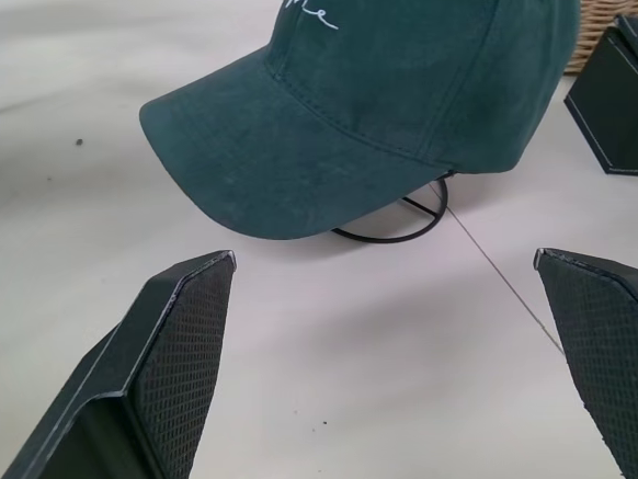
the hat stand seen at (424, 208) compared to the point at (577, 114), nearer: hat stand seen at (424, 208)
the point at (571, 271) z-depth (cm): 8.7
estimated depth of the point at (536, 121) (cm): 26.4
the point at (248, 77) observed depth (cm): 27.8
